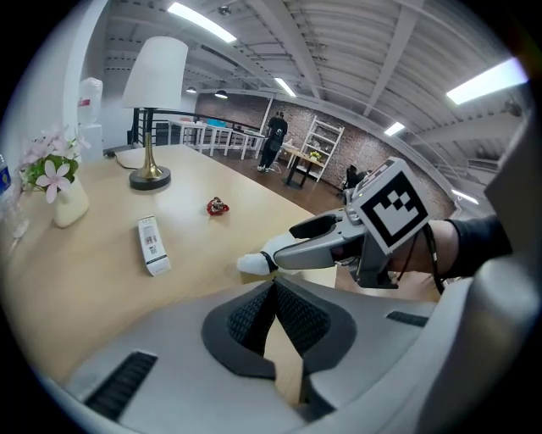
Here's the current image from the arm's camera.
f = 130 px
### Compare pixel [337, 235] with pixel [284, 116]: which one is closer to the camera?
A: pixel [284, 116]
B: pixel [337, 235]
B

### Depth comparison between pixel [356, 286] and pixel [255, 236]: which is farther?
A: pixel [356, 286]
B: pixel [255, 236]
A

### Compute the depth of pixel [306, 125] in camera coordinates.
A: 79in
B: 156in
B

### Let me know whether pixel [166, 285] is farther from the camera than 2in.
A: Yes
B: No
A

